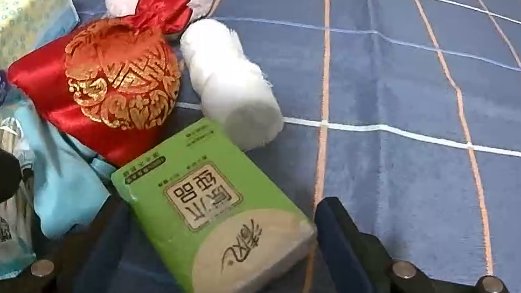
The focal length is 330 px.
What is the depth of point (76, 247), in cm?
8.3
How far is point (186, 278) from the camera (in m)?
0.10
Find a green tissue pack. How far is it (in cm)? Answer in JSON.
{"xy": [217, 218], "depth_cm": 10.9}
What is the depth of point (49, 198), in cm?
12.3
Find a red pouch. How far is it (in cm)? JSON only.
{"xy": [115, 89], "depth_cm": 14.2}
